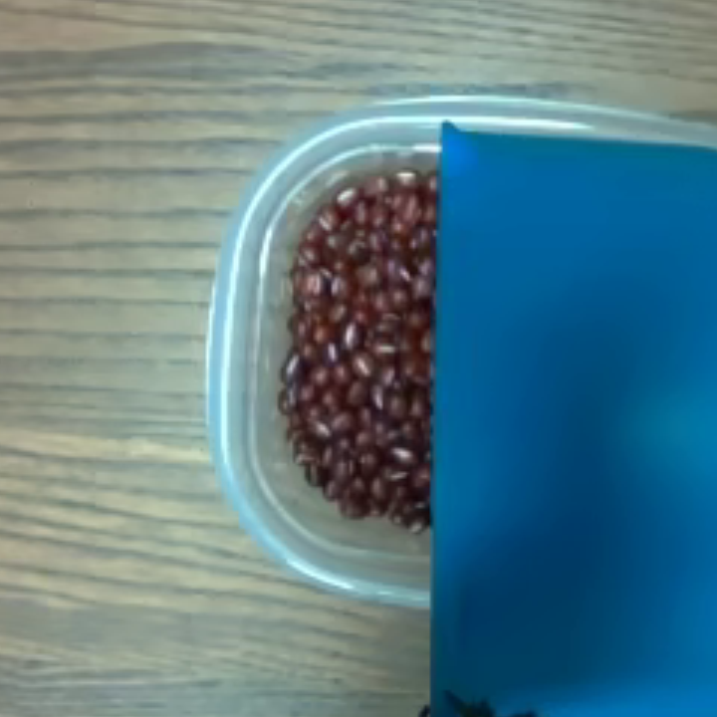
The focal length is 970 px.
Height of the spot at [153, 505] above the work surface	0.0 centimetres.
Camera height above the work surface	29.7 centimetres.
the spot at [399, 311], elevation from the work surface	5.0 centimetres.
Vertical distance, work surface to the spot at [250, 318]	6.8 centimetres.
